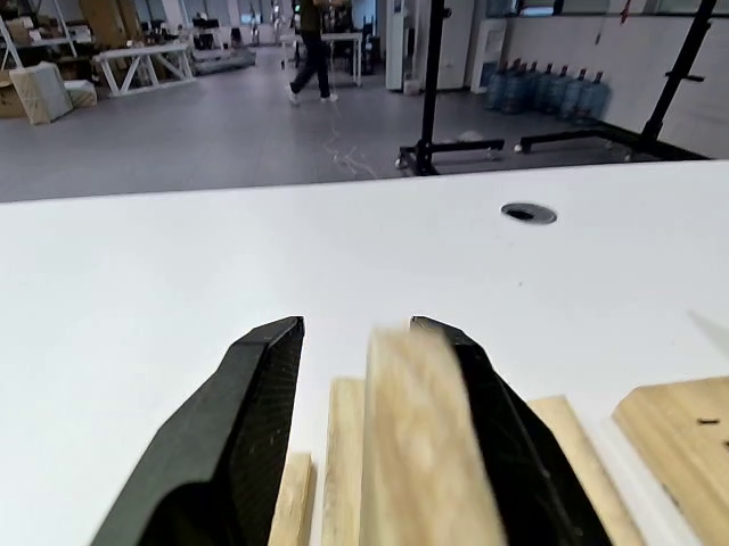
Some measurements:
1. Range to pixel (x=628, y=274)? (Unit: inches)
11.7
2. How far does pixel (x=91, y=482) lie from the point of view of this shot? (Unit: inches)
6.7
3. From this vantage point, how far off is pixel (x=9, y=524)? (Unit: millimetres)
154
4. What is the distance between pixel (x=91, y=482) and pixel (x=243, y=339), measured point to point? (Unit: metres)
0.165
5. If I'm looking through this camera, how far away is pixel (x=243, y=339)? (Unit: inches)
3.0
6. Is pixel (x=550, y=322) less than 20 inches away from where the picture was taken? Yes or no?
Yes
